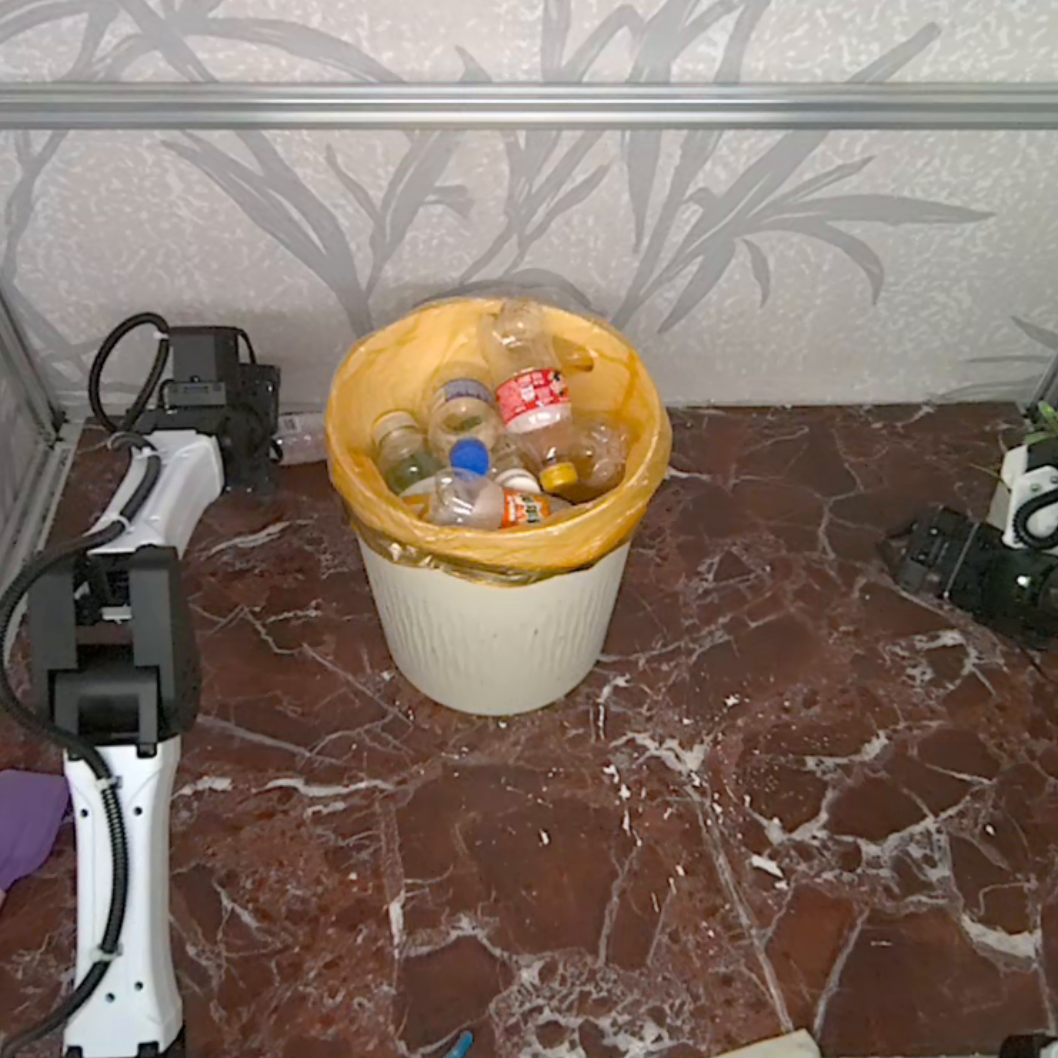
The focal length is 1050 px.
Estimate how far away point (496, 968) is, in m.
0.841
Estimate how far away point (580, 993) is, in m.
0.828
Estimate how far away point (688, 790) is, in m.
0.936
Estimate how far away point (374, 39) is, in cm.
93.4
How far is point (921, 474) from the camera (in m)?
1.180
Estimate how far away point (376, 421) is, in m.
0.921
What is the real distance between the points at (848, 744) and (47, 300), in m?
0.943
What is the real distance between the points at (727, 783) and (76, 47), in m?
0.876
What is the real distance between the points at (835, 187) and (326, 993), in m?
0.878
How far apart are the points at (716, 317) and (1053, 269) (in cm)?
35.7
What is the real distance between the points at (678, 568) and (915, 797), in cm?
31.0
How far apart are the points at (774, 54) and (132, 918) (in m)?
0.870
